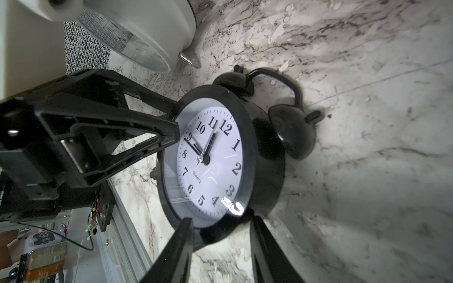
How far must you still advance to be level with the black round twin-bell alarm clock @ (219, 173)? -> 1.0 in.
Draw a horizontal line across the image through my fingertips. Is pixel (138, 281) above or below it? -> Below.
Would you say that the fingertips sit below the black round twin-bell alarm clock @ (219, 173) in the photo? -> Yes.
